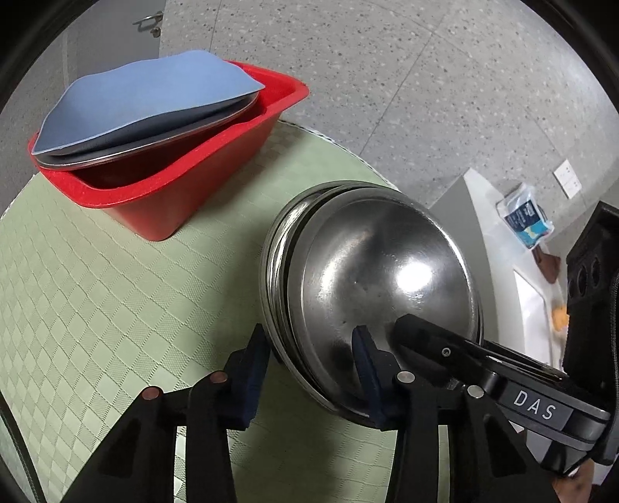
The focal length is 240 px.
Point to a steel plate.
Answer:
(137, 149)

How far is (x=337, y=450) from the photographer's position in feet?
0.48

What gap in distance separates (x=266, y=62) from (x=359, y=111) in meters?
0.32

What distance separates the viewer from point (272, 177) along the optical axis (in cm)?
25.0

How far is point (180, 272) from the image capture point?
0.17m

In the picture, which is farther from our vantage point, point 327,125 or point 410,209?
point 327,125

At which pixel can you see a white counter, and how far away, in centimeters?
(487, 216), 56.2 centimeters

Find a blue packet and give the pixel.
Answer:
(526, 216)

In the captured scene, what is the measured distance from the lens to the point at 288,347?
11.2 centimetres

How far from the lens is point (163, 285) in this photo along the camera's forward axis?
164 millimetres

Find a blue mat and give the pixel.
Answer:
[147, 104]

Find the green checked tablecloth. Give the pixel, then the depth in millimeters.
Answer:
(96, 290), 141 millimeters

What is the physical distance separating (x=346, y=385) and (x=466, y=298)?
0.11 m

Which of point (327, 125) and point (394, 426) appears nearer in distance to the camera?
point (394, 426)

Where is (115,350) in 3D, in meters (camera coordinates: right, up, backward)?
(-0.138, -0.058, -0.129)

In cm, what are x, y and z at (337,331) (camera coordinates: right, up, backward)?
(1.7, -3.5, -13.6)

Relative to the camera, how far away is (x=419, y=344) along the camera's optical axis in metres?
0.13

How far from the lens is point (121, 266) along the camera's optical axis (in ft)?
0.52

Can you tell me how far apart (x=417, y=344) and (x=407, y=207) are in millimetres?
90

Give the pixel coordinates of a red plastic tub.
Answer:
(154, 209)

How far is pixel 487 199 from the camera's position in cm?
63.4

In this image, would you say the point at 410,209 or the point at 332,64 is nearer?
the point at 410,209

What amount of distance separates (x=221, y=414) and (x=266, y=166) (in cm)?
25.0
